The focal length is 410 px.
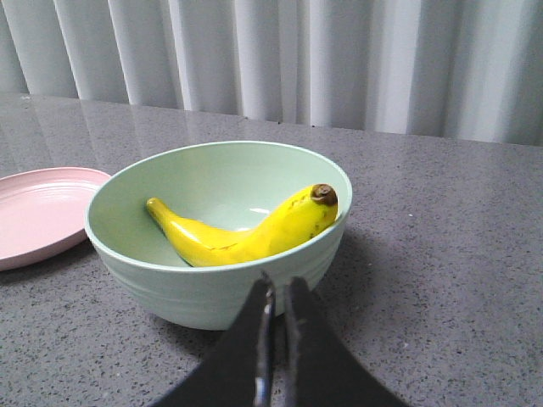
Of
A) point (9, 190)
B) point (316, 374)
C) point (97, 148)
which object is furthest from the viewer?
point (97, 148)

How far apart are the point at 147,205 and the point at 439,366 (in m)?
0.265

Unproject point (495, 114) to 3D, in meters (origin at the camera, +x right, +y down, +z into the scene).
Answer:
(0.325, -0.119, 0.619)

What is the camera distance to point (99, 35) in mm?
856

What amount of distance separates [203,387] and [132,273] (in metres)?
0.194

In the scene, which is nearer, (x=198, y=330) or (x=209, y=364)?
(x=209, y=364)

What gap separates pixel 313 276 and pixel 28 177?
0.421 metres

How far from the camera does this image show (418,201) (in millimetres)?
483

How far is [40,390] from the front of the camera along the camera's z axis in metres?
0.278

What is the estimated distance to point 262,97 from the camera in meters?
0.773

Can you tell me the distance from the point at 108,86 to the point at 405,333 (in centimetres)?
83.0

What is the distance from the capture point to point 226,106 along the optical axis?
2.685 feet

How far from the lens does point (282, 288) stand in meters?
0.104

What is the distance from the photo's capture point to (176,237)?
1.171 ft

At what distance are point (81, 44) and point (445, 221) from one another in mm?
808

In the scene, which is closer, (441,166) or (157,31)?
(441,166)

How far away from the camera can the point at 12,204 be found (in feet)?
1.645

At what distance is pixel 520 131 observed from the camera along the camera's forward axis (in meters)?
0.623

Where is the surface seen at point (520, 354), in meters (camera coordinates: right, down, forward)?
(0.170, 0.111, 0.290)

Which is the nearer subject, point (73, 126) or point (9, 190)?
point (9, 190)

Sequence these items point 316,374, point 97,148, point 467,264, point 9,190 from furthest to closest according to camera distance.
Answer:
point 97,148
point 9,190
point 467,264
point 316,374

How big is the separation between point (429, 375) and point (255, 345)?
243mm

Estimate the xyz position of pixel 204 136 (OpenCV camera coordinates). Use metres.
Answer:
(-0.119, -0.098, 0.704)
